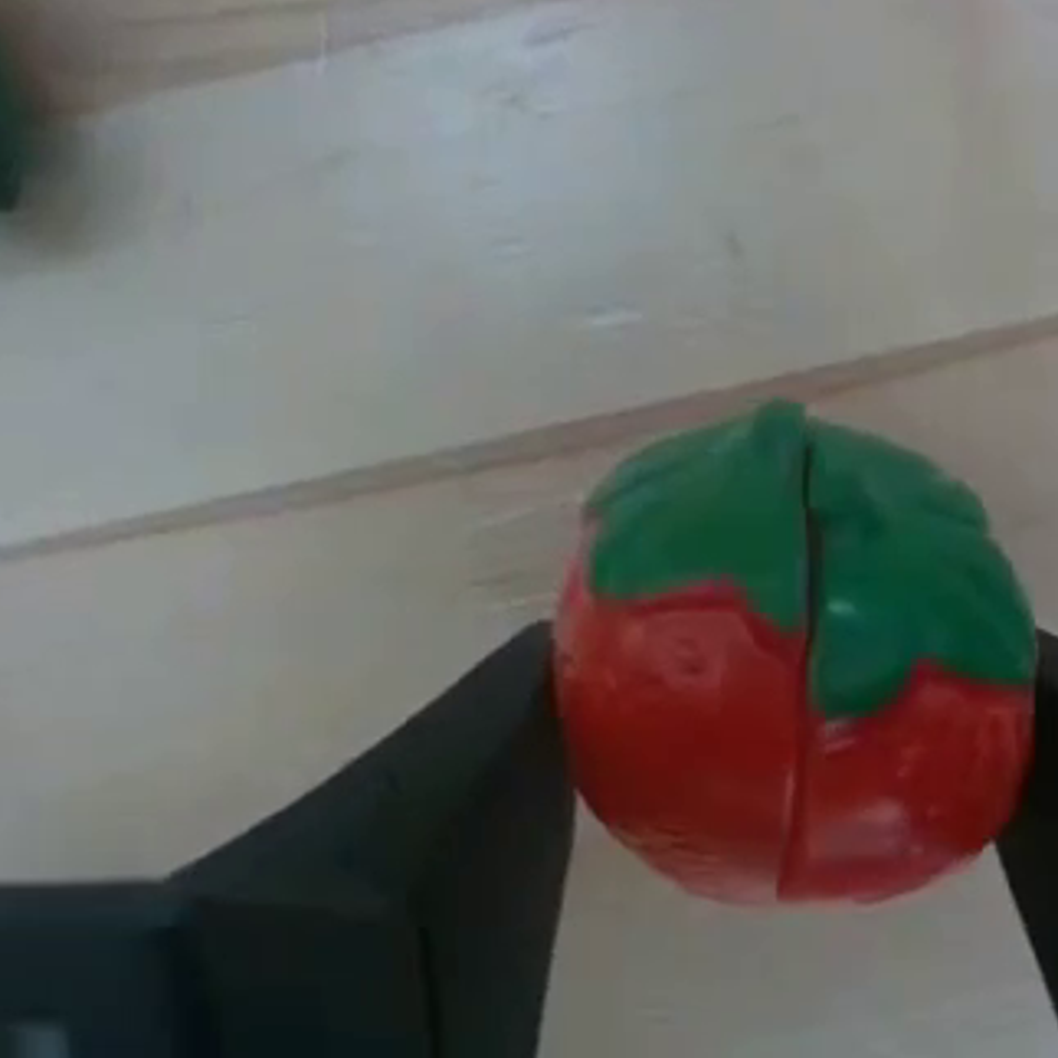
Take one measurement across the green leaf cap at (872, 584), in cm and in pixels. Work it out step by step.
Real size ≈ 3.7 cm
Edges: (634, 457), (1032, 671)
Size in pixels = sqrt((1032 - 634)^2 + (671 - 457)^2) = 452 px
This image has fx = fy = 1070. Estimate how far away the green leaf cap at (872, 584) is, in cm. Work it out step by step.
Distance = focal length * real size / size in pixels = 1070 * 3.7 / 452 = 8.8 cm
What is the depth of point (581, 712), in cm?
8.4
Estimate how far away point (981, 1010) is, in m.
0.122
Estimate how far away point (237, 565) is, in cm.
11.8
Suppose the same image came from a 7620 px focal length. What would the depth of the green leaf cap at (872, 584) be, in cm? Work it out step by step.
Distance = focal length * real size / size in pixels = 7620 * 3.7 / 452 = 62.4 cm
